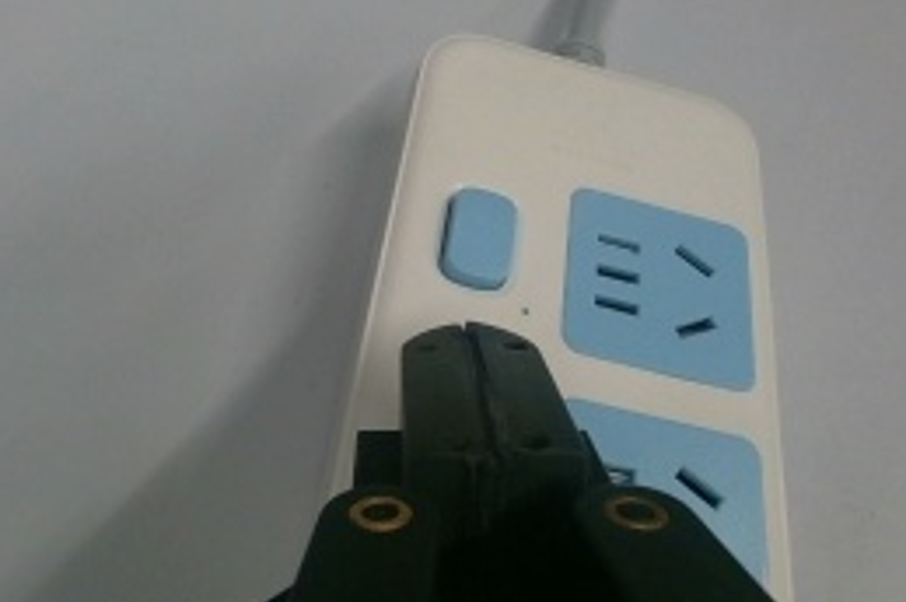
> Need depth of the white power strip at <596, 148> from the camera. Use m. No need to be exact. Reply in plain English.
Depth: 0.14 m.
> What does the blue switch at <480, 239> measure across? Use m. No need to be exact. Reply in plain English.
It measures about 0.01 m.
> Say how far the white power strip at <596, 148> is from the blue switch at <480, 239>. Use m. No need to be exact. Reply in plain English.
Approximately 0.03 m.
